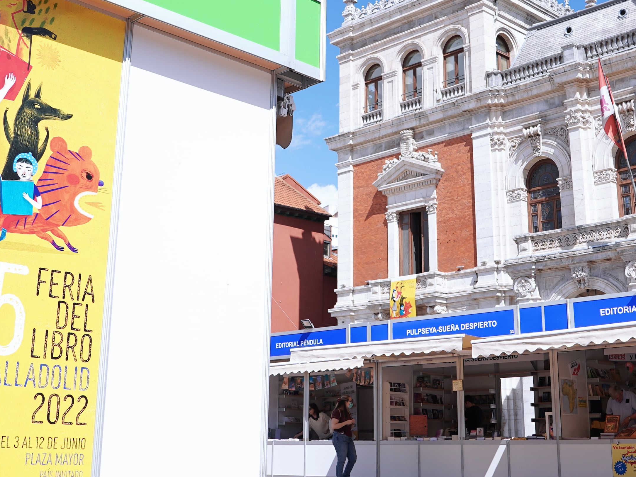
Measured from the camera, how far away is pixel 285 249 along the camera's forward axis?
38.6 m

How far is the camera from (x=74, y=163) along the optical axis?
7.38 metres

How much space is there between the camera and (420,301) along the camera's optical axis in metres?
32.8

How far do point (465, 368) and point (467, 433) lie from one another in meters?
1.45

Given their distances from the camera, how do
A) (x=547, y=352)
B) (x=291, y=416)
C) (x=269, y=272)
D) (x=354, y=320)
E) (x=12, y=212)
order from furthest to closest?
(x=354, y=320) → (x=291, y=416) → (x=547, y=352) → (x=269, y=272) → (x=12, y=212)

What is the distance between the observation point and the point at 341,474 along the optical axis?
2093 centimetres

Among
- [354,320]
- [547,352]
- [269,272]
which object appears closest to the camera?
[269,272]

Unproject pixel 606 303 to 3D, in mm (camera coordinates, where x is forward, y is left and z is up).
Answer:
(18894, -5735, -1275)

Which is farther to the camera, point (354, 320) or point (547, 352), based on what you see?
point (354, 320)

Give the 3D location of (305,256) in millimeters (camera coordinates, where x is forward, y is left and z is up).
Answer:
(39547, 534, -706)

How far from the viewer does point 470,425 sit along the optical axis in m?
22.2

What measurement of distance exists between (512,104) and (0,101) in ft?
88.2

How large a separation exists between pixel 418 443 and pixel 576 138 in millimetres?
13638

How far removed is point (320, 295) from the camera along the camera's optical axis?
39677 mm

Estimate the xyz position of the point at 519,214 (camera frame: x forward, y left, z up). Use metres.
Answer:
(31.64, -6.78, 0.82)

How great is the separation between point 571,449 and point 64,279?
1283cm

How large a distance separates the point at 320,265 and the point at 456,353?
2158cm

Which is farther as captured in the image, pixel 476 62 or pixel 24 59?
pixel 476 62

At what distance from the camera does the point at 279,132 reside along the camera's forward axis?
32.2ft

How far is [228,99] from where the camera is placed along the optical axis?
8551mm

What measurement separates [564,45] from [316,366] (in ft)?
53.4

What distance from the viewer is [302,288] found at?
128 ft

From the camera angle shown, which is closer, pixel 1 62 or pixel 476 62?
pixel 1 62
